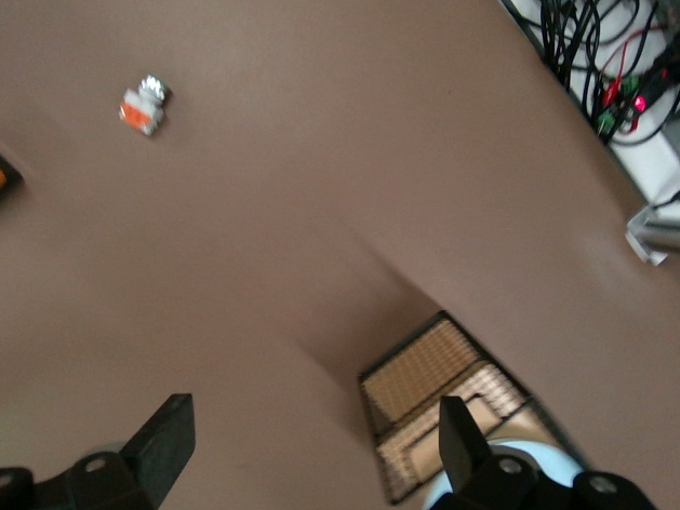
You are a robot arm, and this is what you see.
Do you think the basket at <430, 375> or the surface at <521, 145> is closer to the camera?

The basket at <430, 375>.

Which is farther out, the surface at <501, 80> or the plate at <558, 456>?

The surface at <501, 80>.

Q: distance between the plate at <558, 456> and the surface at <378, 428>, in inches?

7.5 in.

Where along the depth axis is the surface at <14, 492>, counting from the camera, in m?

0.094 m.

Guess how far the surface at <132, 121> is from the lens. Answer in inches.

19.8 in.

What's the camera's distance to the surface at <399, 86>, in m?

0.539 m.

